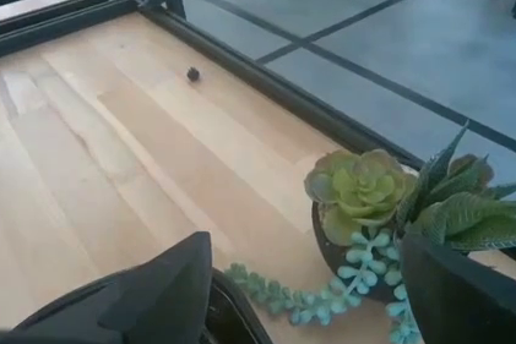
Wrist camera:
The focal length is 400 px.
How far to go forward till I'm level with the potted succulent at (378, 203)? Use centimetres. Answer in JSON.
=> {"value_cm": 12.3}
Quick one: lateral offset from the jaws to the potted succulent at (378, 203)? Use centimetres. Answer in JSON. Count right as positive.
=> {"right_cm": 5.2}
